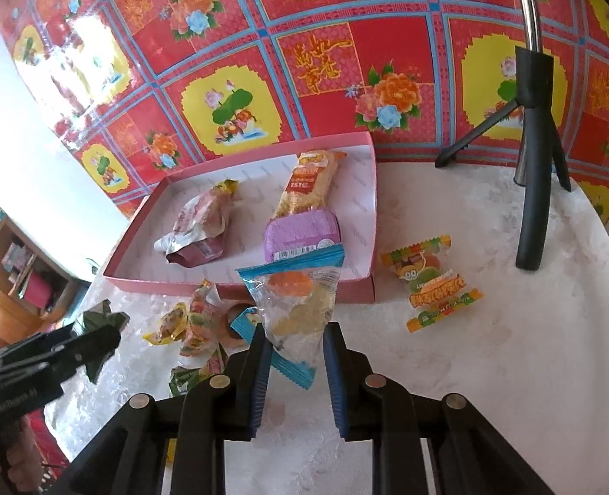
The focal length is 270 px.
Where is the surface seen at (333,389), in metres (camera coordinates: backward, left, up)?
(-0.080, -0.010, -0.047)

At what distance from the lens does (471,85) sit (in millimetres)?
169

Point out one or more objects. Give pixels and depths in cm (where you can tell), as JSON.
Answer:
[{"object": "black tripod", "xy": [533, 187]}, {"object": "colourful candy packet", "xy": [437, 283], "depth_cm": 14.1}]

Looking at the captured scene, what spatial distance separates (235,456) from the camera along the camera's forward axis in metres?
0.126

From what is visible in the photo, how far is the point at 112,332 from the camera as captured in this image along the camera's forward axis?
0.141m

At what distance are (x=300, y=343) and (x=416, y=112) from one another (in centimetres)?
22.3

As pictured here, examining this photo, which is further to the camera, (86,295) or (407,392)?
(86,295)

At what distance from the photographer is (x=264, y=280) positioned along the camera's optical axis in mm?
117

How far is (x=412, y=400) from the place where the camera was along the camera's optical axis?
0.064 metres

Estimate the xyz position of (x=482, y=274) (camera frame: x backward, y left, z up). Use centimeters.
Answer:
(-15.7, -12.5, -1.8)

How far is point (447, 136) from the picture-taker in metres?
0.220

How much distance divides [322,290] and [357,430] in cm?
6.1

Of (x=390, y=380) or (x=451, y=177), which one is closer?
(x=390, y=380)

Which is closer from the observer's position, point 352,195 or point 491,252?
point 491,252

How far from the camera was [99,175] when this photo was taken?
38.0 centimetres

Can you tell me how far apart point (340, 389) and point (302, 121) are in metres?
0.249

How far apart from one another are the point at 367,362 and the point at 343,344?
0.012m

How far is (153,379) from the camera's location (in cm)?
17.6
